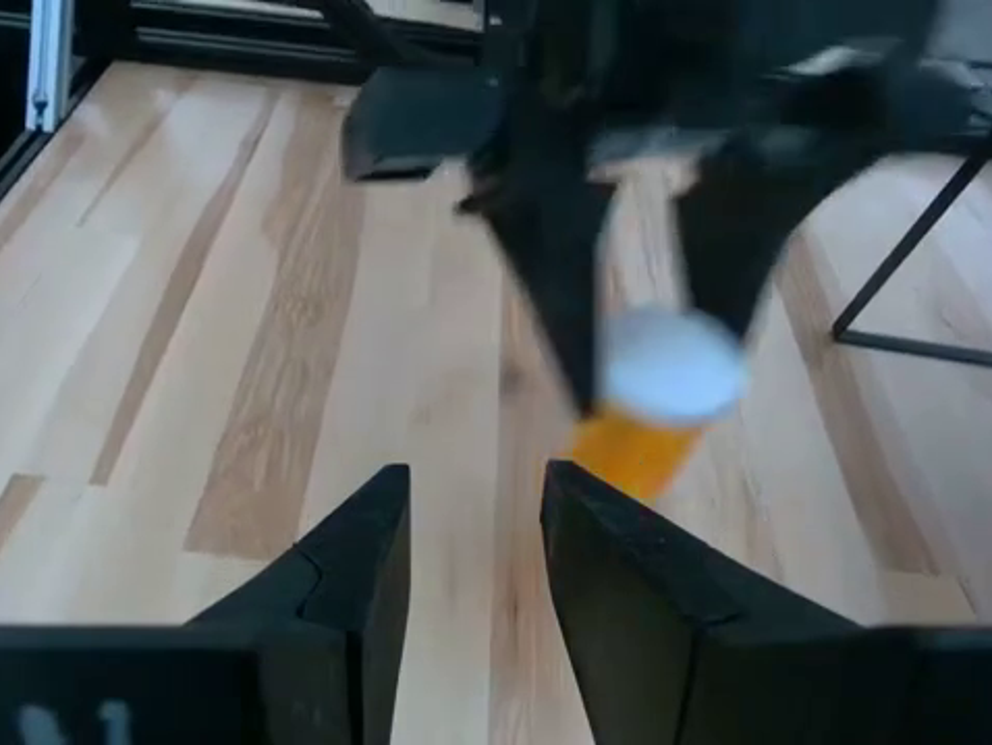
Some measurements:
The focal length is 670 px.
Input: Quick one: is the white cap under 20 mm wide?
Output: nope
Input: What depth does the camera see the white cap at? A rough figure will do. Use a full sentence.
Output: The camera sees the white cap at a depth of 199 mm.
